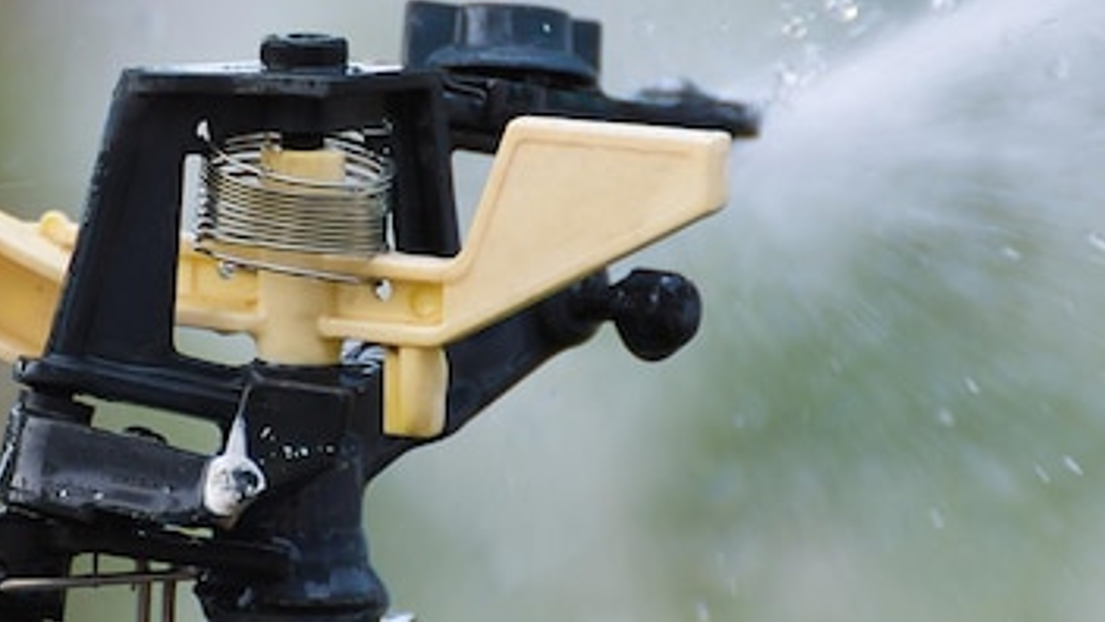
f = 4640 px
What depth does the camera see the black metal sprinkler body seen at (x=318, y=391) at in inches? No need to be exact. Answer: 19in
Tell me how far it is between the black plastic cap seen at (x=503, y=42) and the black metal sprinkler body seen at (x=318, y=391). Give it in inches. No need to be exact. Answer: 2in
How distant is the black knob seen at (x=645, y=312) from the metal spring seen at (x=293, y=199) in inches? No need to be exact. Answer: 2in
